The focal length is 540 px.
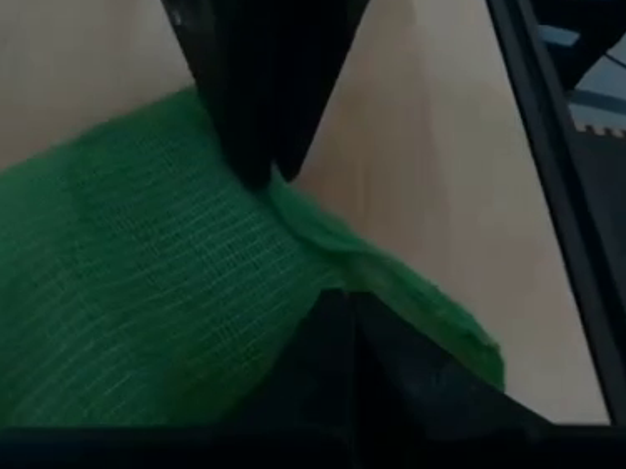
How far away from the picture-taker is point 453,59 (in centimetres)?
16.3

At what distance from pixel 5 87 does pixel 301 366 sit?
0.289 feet

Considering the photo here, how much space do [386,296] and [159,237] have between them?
0.155ft

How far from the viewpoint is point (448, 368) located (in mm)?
73

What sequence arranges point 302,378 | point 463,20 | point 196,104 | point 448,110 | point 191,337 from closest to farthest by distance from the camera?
point 302,378, point 191,337, point 196,104, point 448,110, point 463,20

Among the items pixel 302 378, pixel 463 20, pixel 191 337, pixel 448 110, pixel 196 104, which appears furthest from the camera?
pixel 463 20

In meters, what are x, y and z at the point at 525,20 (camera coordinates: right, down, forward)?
(0.073, -0.074, 0.187)

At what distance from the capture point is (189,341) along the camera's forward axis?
0.322 feet

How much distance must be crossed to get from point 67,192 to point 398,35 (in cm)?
10.7

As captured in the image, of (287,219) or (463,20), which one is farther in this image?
(463,20)

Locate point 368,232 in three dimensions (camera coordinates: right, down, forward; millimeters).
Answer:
(12, 0, 120)

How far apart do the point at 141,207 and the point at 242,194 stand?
2.1 cm

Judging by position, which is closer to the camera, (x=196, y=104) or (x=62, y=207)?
(x=62, y=207)

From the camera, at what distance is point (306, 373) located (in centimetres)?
7.0

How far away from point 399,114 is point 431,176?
0.80 inches

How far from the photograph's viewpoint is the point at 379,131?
0.138 meters

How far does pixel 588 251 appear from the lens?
0.141m

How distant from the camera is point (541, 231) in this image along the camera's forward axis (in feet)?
0.447

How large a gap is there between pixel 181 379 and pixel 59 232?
0.117 feet

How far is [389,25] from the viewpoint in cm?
16.3

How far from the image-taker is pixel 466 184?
13.7 centimetres

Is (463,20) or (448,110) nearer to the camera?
(448,110)

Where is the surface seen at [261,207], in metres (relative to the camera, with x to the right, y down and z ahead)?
(-0.011, -0.006, 0.115)
